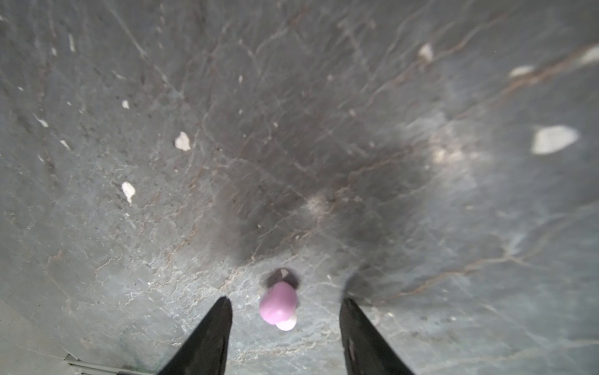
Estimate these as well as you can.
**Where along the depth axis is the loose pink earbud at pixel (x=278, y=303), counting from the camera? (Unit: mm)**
98 millimetres

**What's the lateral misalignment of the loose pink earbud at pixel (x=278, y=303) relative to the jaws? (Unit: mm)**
3 millimetres left

